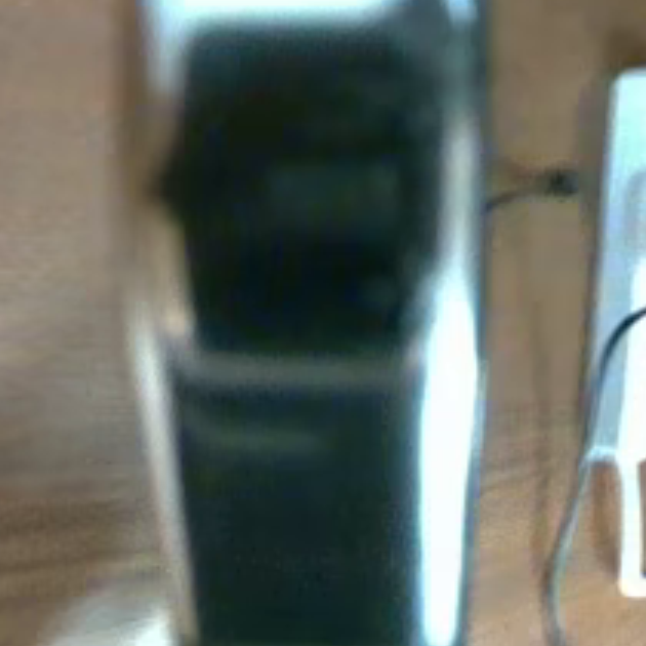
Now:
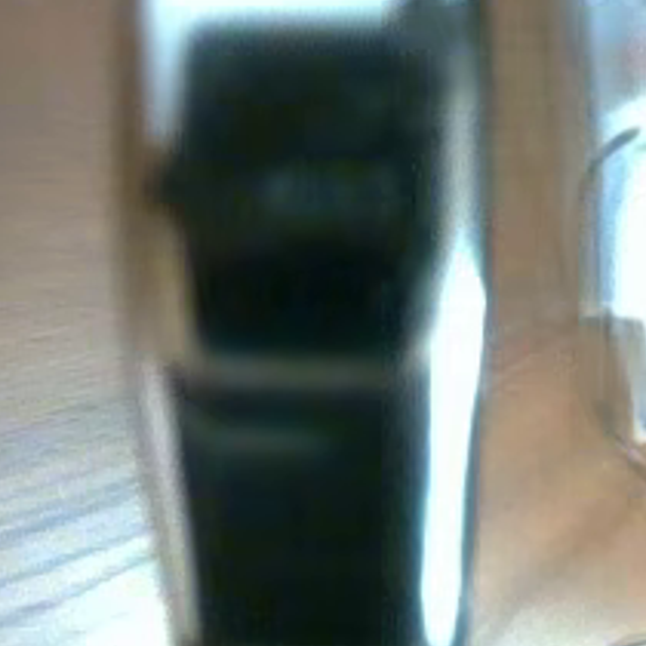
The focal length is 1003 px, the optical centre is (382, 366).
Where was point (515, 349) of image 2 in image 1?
[494, 469]
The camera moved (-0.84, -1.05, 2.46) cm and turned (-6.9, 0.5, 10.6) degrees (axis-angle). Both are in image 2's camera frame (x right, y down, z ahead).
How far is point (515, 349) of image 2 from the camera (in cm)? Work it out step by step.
Same point in image 1: (494, 469)
Lens distortion: small
Without the rotation = (494, 469) rotated by (6.9, -0.5, -10.6) degrees = (491, 327)
Disparity in x = 491 − 515 = -24 px
Pixels from centre = 491 − 382 = 109 px
Depth = (focal length × move right − pixels from centre × move ahead) / disparity = (1003 × (-0.84) − 109 × 2.46) / (-24) = (-842.52 − 268.14) / (-24) = -1110.66 / (-24) = 46.3 cm
